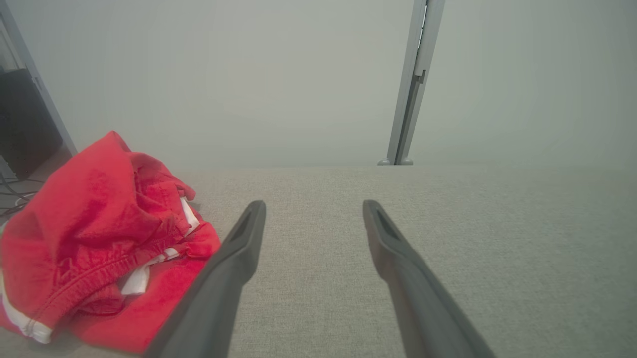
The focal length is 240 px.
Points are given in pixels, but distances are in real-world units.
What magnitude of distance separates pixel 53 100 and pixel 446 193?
99.4 centimetres

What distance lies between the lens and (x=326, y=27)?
575 mm

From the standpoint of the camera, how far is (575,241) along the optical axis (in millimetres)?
290

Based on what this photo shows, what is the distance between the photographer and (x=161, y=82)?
0.62 meters

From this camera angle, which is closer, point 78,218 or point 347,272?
point 78,218

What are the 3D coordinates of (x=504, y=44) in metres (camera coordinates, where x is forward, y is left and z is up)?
(0.601, -0.477, 0.377)

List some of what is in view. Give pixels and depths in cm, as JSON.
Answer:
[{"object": "garment", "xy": [100, 224], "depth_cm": 19.4}]

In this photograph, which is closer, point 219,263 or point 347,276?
point 219,263

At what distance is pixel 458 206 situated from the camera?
0.35 metres

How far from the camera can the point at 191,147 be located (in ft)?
2.40

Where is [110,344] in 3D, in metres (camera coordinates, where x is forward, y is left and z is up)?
(0.189, 0.168, -0.125)

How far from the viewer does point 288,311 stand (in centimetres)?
22.2

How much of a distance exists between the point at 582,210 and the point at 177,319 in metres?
0.52

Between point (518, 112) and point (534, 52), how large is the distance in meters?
0.16

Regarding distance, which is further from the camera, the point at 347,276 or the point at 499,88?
the point at 499,88

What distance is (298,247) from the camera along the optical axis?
28.3 centimetres

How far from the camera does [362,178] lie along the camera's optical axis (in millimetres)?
431

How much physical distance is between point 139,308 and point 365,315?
199mm
